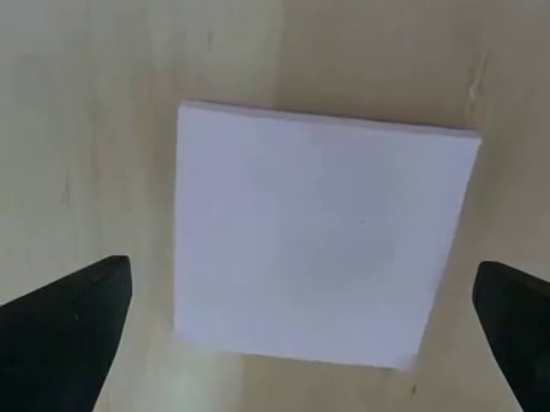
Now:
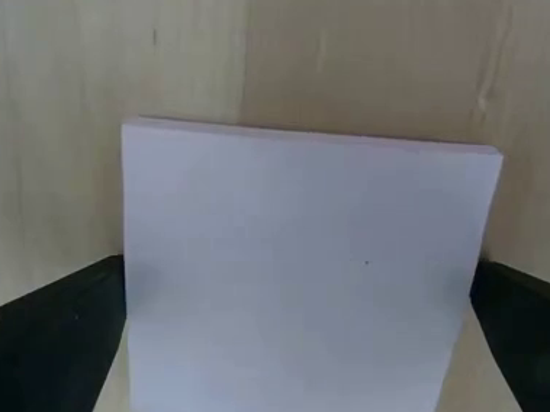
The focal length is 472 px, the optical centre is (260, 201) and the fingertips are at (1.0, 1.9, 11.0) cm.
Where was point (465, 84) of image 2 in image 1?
[458, 80]
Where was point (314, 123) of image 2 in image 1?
[334, 106]
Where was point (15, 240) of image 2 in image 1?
[89, 202]
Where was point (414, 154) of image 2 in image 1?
[409, 138]
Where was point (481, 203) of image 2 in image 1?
[460, 180]
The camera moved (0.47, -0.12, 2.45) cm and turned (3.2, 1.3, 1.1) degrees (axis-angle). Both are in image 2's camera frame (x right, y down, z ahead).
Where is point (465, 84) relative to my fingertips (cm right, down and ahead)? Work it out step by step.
Match in image 1: (458, 80)
Lens distortion: small
Without the rotation = (458, 80) rotated by (-3.2, -1.3, -1.1) degrees = (441, 105)
Parallax in x = 441 - 465 = -24 px
Pixels from centre = 441 - 260 = 181 px
Depth = (focal length * move right - pixels from centre * move ahead) / parallax = (472 * 0.47 - 181 * 2.45) / (-24) = (221.84 - 443.45) / (-24) = -221.61 / (-24) = 9.2 cm
Right of the camera = (x - centre x) * depth / focal length = (465 - 260) * 9.2 / 472 = 4.0 cm
Down from the camera = (y - centre y) * depth / focal length = (84 - 201) * 9.2 / 472 = -2.3 cm
From the fingertips = (right, down, depth) - fingertips = (4.0, -2.3, 9.2) - (1.0, 1.9, 11.0) = (3.0, -4.2, -1.8) cm
Would closing now pinch that exact spot? no
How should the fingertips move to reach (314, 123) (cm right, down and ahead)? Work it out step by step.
Match in image 1: (334, 106)
Lens distortion: small
Without the rotation = (334, 106) rotated by (-3.2, -1.3, -1.1) degrees = (321, 132)
Parallax in y = 132 - 123 = 9 px, too small to triangulate
Depth by eye ~ 9.5 cm
Right of the camera = (x - centre x) * depth / focal length = (314 - 260) * 9.5 / 472 = 1.1 cm
Down from the camera = (y - centre y) * depth / focal length = (123 - 201) * 9.5 / 472 = -1.6 cm
From the fingertips = (right, down, depth) - fingertips = (1.1, -1.6, 9.5) - (1.0, 1.9, 11.0) = (0.1, -3.5, -1.5) cm
Would closing now pinch that exact spot? no
